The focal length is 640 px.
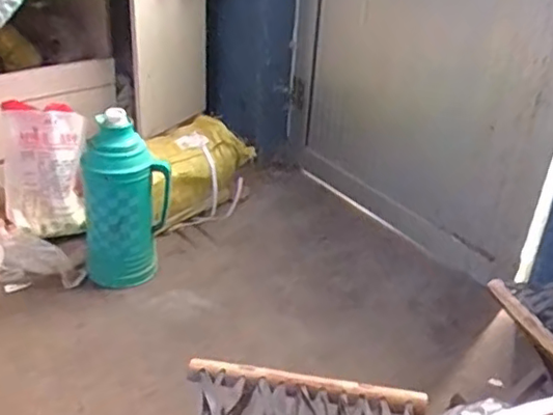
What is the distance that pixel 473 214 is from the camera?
4.730 ft

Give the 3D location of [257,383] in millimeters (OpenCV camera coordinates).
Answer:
(-23, 218, 789)

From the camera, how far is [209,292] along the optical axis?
136.7cm

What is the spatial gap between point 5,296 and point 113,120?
0.426 metres

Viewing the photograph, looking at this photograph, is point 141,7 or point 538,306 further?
point 141,7

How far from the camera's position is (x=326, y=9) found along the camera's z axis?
1.678 metres

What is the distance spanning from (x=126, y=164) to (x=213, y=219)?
38.4cm

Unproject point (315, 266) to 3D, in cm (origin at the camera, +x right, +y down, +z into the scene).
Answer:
(9.2, 13.6, 148.3)

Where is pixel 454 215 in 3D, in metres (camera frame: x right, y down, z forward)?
(0.418, 0.018, 1.492)

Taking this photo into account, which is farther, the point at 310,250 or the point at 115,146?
the point at 310,250

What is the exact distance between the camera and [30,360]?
45.02 inches

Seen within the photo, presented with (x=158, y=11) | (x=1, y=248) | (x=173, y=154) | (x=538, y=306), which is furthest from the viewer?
(x=158, y=11)

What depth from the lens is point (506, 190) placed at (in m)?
1.358

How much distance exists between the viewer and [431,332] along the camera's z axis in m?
1.291

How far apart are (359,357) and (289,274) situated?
0.291 meters

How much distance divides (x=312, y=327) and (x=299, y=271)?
0.229 meters

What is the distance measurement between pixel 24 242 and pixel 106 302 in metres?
0.221

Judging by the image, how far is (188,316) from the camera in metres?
1.288

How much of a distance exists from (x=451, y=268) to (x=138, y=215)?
70.1 cm

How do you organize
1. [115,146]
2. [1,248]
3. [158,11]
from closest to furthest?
[115,146] < [1,248] < [158,11]

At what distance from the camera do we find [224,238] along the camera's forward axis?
152.8 cm

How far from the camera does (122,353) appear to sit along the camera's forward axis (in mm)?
1189

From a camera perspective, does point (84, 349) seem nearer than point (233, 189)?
Yes
